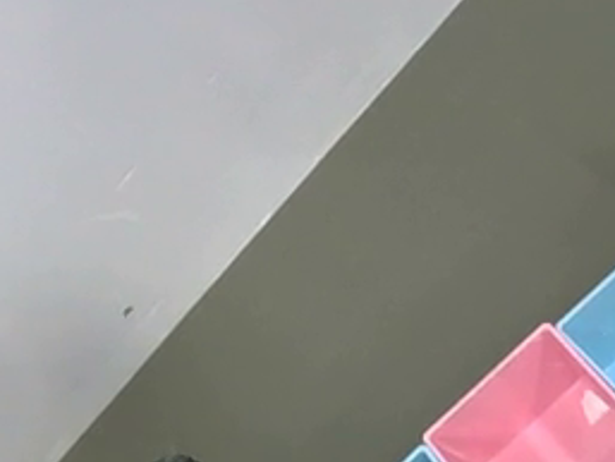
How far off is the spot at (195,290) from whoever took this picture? It's roughly 23.0 in from the lens.
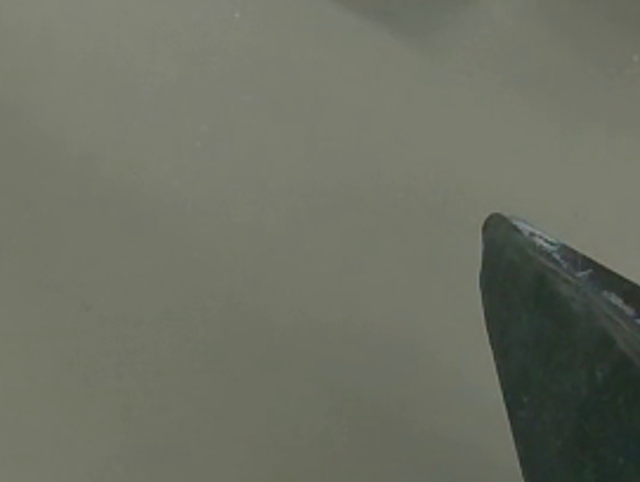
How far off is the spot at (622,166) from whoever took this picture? It's roughly 14.4 in from the lens.
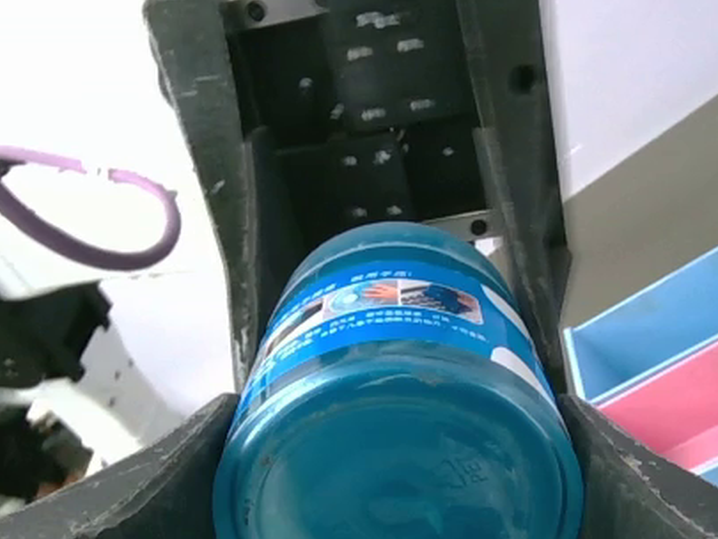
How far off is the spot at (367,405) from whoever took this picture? It's roughly 4.2 in from the lens.
